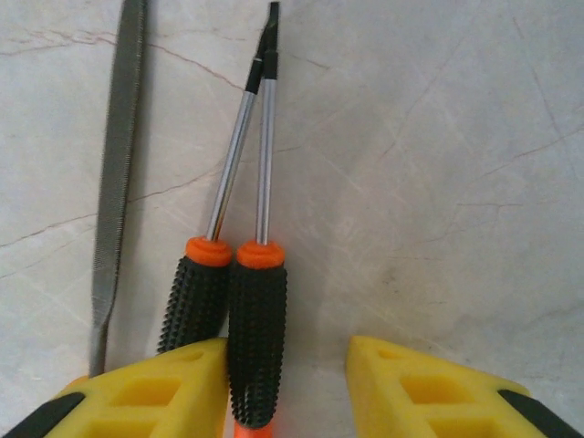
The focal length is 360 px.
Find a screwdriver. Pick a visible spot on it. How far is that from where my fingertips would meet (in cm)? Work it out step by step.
Where the fingertips would meet: at (289, 355), depth ≈ 9.3 cm
Screwdriver: at (197, 300), depth ≈ 8.3 cm
Forward = object depth - fingertip depth = 8.3 - 9.3 = -1.0 cm
Right of the fingertips ≈ -2.1 cm
Down from the fingertips ≈ -1.7 cm
Distance = √(forward² + right² + down²) = √((-1.0)² + (-2.1)² + (-1.7)²) = 2.9 cm
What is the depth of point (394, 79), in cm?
7.7
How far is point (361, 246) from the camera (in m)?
0.09
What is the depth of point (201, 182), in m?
0.09
